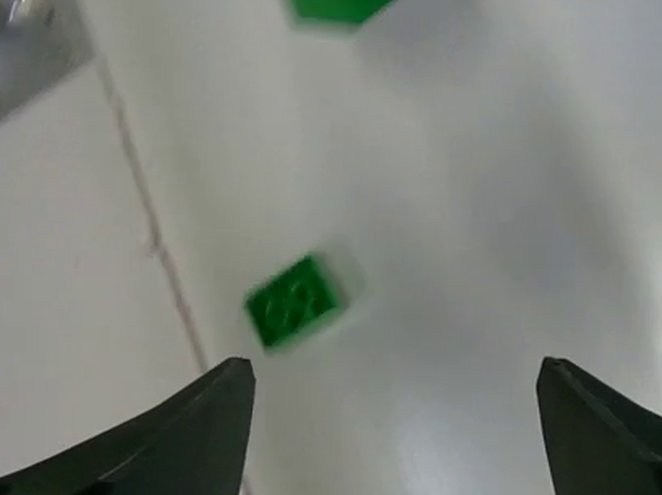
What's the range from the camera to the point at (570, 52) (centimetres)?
30 centimetres
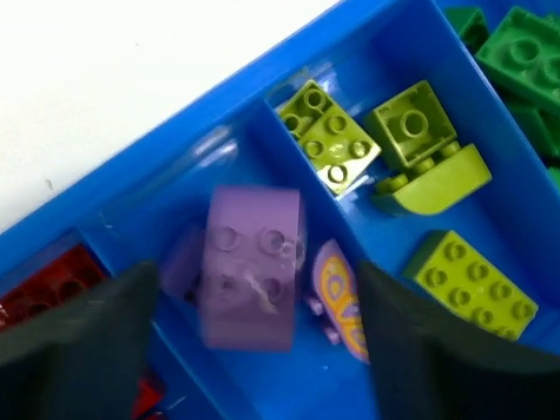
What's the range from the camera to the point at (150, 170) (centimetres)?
14 centimetres
